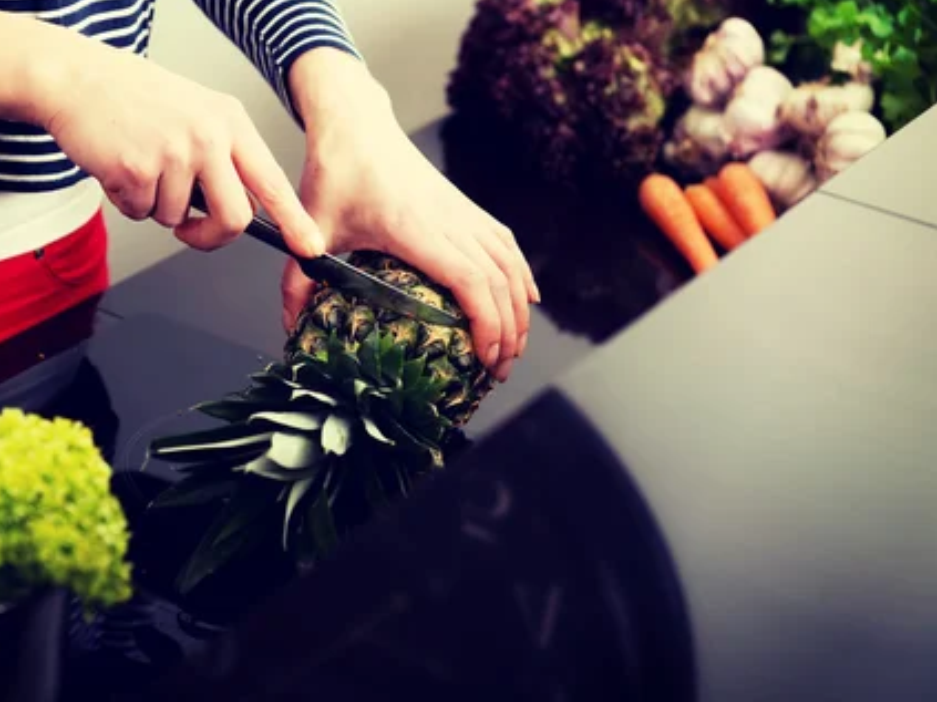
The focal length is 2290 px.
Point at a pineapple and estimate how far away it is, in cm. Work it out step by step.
Location: (328, 424)
Endpoints: (182, 574), (457, 313)
Span in the image = √((457 - 182)² + (574 - 313)²) = 379 px
Real span ≈ 22.2 cm
Depth = focal length · real span / span in the image = 2290 · 22.2 / 379 = 134.1 cm
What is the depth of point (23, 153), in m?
1.629
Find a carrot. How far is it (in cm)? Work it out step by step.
Location: (676, 220)
Endpoints: (647, 176), (709, 266)
Span in the image = √((709 - 647)² + (266 - 176)²) = 109 px
Real span ≈ 11.1 cm
Depth = focal length · real span / span in the image = 2290 · 11.1 / 109 = 233.2 cm
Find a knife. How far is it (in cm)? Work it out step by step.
Location: (342, 273)
Endpoints: (191, 200), (455, 326)
Span in the image = √((455 - 191)² + (326 - 200)²) = 293 px
Real span ≈ 18.7 cm
Depth = focal length · real span / span in the image = 2290 · 18.7 / 293 = 146.2 cm
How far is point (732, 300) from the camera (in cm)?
140.2
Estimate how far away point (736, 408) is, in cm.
129.1
